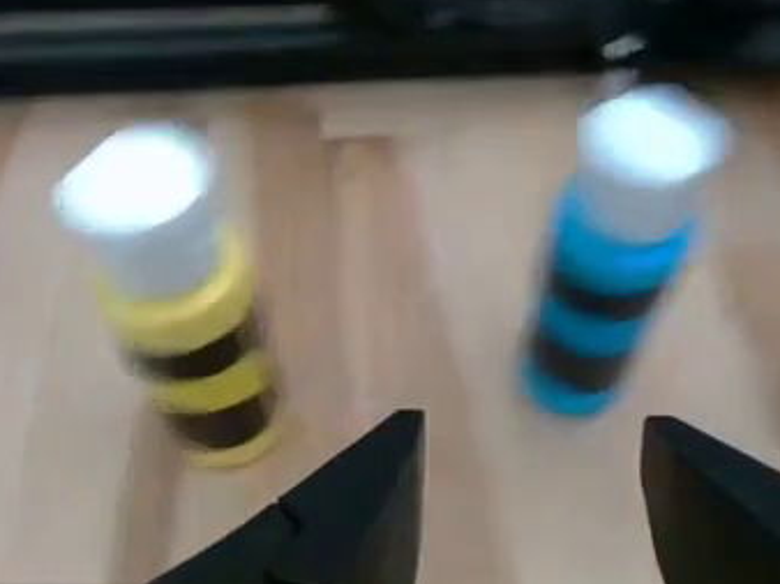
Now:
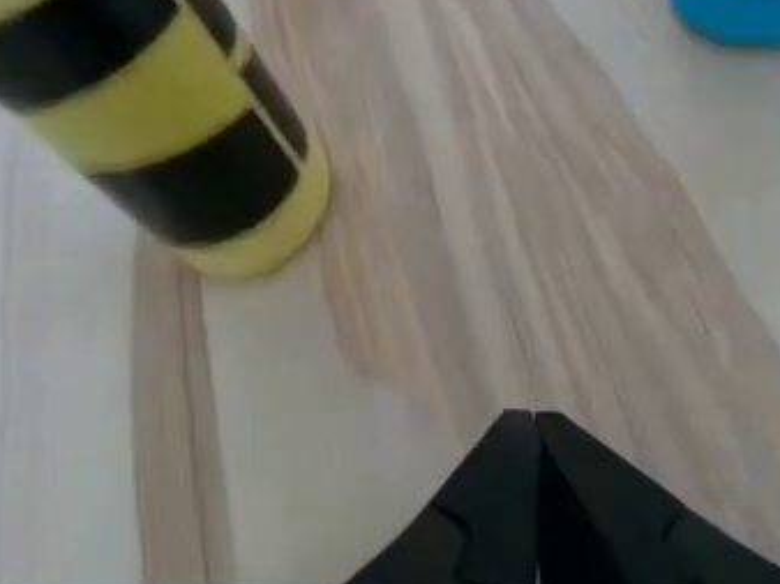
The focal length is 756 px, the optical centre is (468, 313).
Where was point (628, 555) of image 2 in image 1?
on the gripper
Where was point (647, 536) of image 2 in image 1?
on the gripper
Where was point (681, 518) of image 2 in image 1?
on the gripper
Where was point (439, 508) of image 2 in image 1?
on the gripper
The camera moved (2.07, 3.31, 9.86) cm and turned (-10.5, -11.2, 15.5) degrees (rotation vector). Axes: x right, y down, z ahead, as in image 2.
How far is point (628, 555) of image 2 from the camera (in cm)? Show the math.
In image 1: it moves with the camera, so can't triangulate
Estimated depth ~ 6.6 cm
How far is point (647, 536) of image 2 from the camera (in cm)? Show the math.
In image 1: it moves with the camera, so can't triangulate
Estimated depth ~ 6.9 cm
